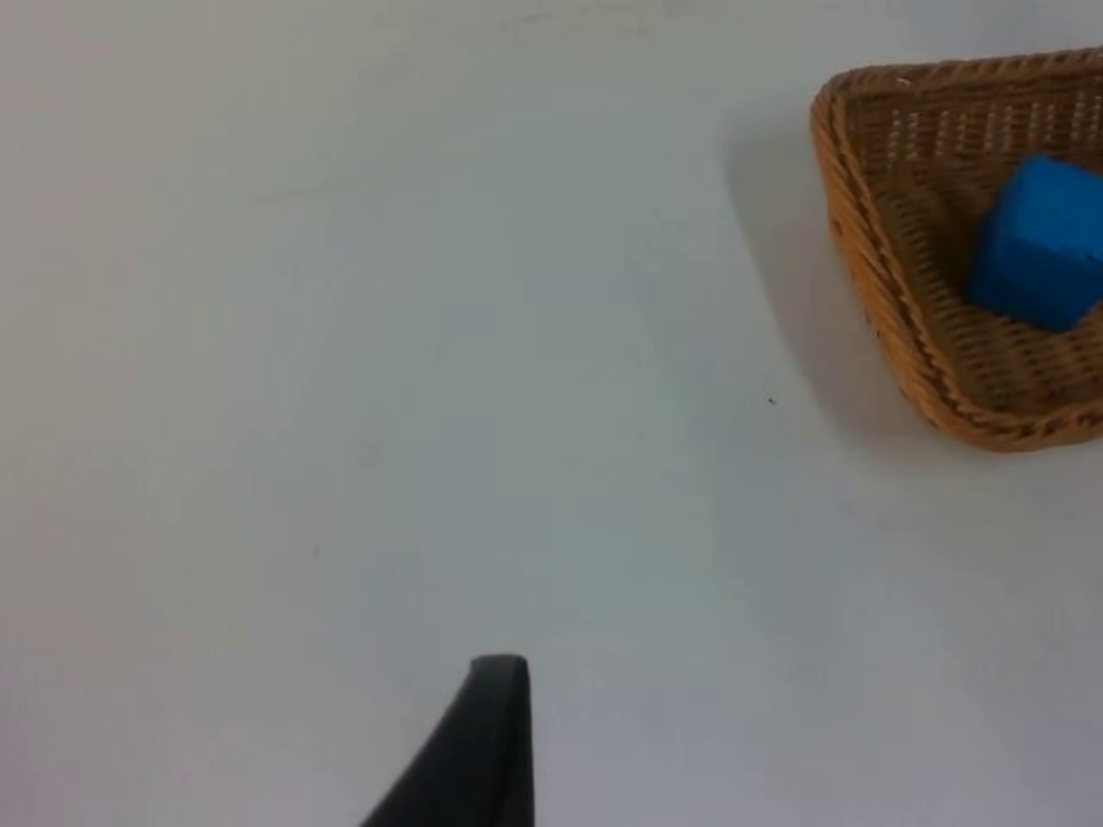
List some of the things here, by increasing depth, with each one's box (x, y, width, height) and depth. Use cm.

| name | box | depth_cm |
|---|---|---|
| blue cube | [967, 157, 136, 176] | 46.3 |
| brown wicker basket | [812, 50, 291, 401] | 52.9 |

